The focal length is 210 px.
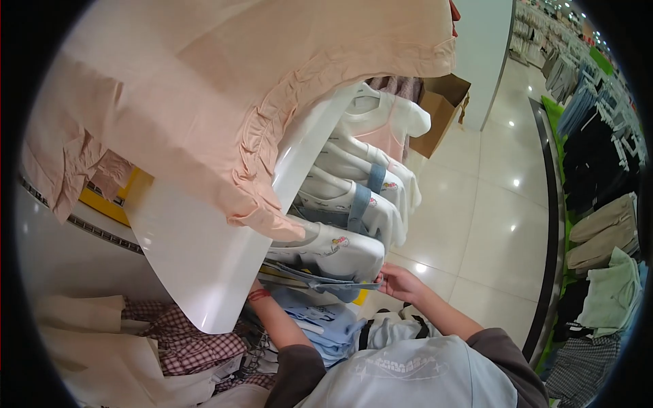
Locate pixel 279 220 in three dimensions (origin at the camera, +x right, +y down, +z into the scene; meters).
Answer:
(-0.024, 0.003, 0.090)

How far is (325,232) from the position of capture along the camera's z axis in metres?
0.355

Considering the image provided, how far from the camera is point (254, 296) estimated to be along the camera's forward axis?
405 mm

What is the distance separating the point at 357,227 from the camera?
517 mm

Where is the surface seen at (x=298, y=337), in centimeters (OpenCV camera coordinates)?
(-7.5, 25.8, 37.7)

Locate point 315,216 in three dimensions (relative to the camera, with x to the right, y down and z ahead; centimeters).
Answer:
(-4.7, 0.9, 52.9)

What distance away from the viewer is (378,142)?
1.992ft

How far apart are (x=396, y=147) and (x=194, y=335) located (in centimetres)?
76.1

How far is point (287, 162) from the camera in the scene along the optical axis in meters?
0.164

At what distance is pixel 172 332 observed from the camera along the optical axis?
0.284 metres

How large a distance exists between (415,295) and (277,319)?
0.288 metres

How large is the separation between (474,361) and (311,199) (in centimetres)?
44.2

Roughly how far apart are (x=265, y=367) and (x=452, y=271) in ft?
3.917

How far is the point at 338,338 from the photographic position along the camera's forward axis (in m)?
0.520

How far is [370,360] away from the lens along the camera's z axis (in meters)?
0.250

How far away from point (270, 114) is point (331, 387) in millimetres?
323

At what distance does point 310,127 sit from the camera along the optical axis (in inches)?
6.90

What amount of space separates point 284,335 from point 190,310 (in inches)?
11.48
